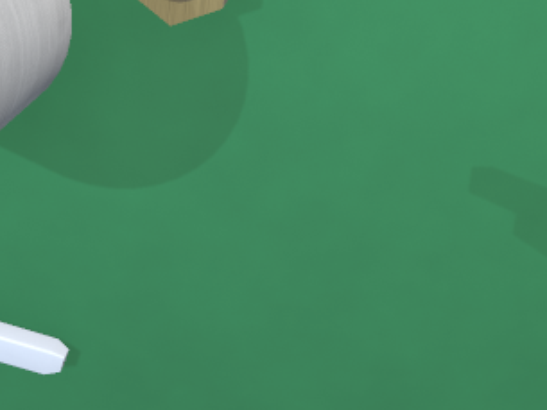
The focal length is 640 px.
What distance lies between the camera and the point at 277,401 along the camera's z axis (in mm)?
317

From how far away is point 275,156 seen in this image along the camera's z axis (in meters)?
0.251

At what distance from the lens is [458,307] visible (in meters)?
0.283

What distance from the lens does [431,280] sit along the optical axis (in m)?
0.276

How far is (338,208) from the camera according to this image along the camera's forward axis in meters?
0.261

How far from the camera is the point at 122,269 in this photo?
283 mm

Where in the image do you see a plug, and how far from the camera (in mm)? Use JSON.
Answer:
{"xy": [8, 344], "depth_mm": 294}

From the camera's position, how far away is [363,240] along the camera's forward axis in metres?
0.268

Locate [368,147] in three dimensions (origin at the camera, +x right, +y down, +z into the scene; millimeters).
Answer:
(37, -22, 247)

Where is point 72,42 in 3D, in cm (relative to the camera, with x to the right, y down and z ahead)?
(-7.2, -5.9, 23.4)

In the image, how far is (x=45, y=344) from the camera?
0.977 feet
